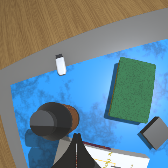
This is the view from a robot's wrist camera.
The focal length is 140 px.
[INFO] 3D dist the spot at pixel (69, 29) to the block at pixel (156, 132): 110 cm.
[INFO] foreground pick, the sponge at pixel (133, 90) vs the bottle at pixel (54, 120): The bottle.
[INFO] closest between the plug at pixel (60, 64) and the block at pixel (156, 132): The block.
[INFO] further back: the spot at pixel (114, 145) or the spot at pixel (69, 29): The spot at pixel (69, 29).
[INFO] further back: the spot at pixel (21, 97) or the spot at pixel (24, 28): The spot at pixel (24, 28).
